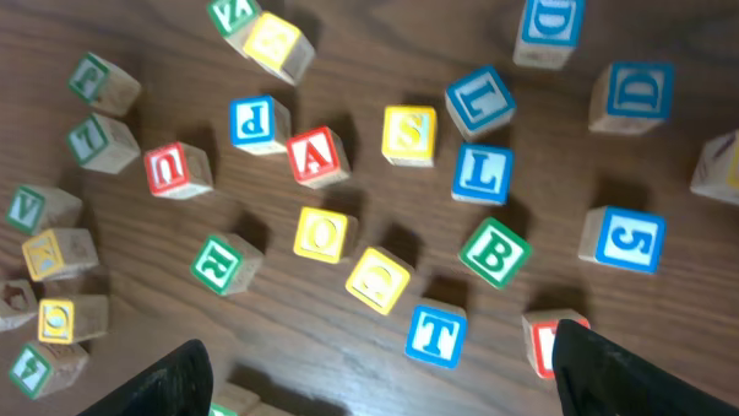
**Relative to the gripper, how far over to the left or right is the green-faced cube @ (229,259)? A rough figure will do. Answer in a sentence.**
Seen from the wrist camera, the green-faced cube @ (229,259) is offset from the fingertips by 4 inches left.

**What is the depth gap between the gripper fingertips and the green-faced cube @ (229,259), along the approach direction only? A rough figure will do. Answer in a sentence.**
Along the tool axis, the green-faced cube @ (229,259) sits beyond the tool tip by 6 inches.

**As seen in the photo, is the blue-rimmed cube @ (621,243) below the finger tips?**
No.

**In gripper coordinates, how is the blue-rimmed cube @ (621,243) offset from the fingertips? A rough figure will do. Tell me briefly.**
Go 5 inches right, 1 inch down and 4 inches forward.

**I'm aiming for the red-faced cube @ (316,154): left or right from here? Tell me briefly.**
The red-faced cube @ (316,154) is positioned to the gripper's left.

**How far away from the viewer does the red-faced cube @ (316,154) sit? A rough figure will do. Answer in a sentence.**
In this image, the depth of the red-faced cube @ (316,154) is roughly 10 inches.

